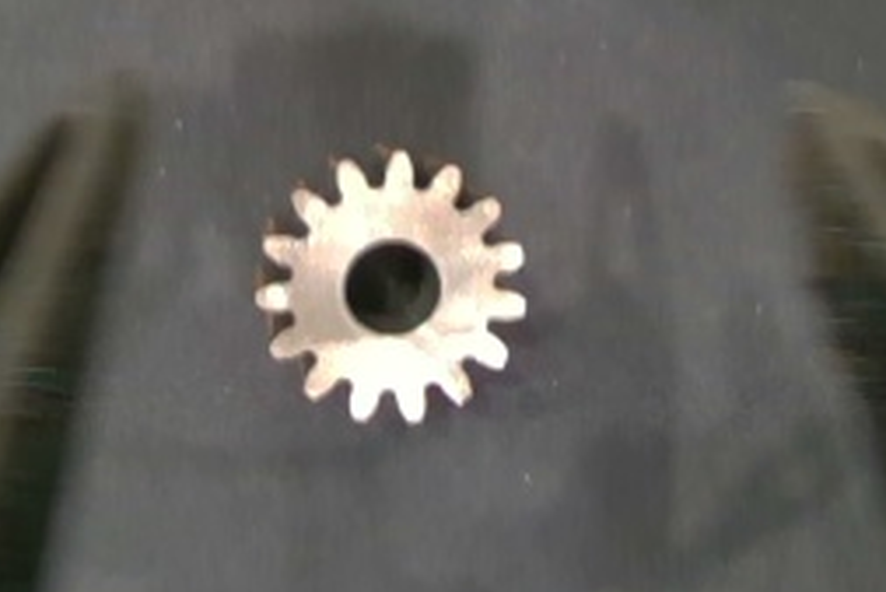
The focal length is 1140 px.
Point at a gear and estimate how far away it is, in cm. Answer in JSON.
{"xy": [390, 299], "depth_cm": 19.1}
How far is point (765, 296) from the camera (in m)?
0.209
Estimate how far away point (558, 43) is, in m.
0.201
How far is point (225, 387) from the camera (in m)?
0.200
